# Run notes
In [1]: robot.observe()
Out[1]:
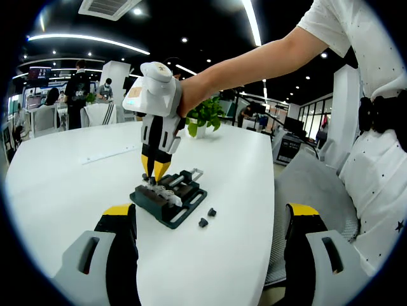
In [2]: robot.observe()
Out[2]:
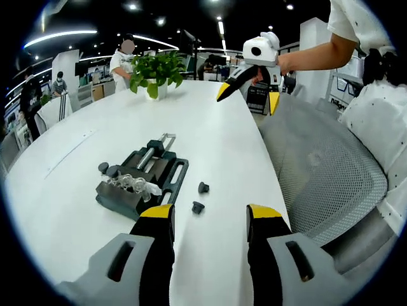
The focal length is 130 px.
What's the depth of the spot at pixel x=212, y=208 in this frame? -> About 19 cm.
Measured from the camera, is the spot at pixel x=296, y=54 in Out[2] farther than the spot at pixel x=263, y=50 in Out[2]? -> Yes.
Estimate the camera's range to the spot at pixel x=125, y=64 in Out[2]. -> About 111 cm.
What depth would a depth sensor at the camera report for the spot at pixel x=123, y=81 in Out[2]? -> About 116 cm.
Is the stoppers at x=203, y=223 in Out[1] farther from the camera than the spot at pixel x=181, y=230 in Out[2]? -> Yes.
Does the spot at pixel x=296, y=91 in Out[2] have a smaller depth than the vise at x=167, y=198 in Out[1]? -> No.
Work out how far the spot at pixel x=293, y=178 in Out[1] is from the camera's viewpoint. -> About 38 cm.
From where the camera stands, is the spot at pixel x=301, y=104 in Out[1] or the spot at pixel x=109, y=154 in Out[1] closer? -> The spot at pixel x=109, y=154 in Out[1].
